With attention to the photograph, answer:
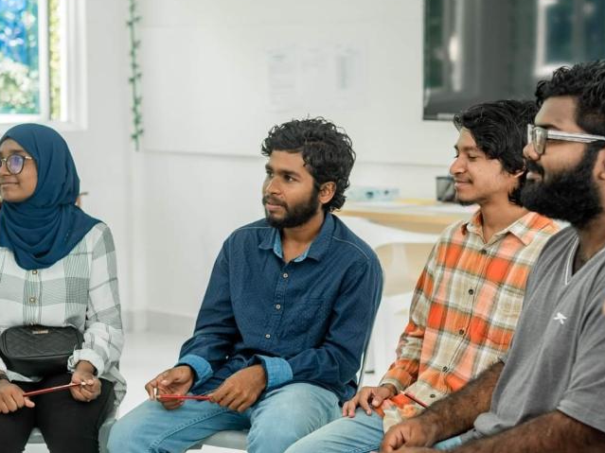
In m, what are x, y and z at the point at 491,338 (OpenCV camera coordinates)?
(0.42, 0.25, 3.10)

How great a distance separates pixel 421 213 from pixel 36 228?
7.83ft

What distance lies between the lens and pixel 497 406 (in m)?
2.77

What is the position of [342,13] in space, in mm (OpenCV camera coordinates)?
(188, -1010, 6707)

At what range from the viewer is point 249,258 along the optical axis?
3.67 m

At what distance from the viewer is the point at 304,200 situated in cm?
364

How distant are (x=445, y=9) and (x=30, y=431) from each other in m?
3.34

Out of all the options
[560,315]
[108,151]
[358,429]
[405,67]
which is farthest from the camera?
[108,151]

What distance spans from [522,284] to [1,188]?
144cm

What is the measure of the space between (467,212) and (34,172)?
8.12ft

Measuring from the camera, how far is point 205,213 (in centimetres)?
751

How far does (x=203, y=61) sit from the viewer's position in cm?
743

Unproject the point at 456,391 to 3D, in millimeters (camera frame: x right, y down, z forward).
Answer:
(328, 350, 2965)

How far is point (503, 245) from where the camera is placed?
318cm

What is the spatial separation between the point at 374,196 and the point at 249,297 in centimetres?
264

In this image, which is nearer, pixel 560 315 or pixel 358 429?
pixel 560 315

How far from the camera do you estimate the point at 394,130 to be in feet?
21.4

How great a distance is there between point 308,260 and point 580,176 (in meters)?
1.13

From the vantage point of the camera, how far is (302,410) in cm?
336

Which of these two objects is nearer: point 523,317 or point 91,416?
point 523,317

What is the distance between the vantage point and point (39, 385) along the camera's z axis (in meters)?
3.62

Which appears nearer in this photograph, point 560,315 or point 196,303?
point 560,315

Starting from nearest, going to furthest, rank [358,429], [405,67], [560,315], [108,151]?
[560,315] → [358,429] → [405,67] → [108,151]
